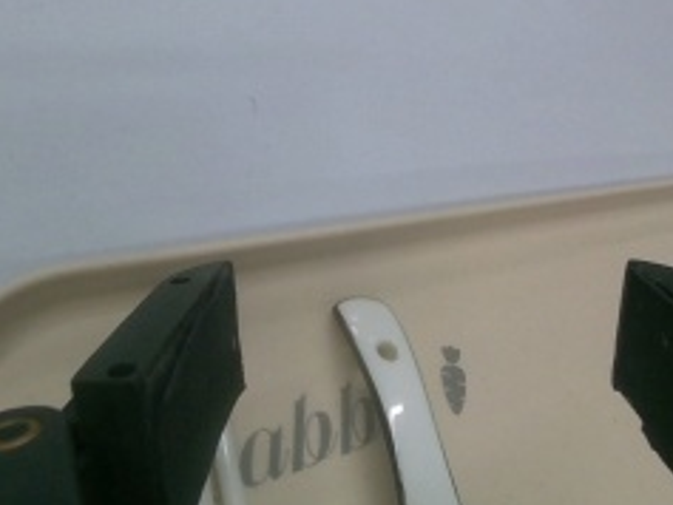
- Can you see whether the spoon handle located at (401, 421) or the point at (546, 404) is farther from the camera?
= point at (546, 404)
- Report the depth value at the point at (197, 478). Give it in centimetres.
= 7.8
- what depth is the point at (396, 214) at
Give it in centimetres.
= 19.8
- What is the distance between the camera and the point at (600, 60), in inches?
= 12.0
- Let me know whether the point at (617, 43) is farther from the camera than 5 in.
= Yes
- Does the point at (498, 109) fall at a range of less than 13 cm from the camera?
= No
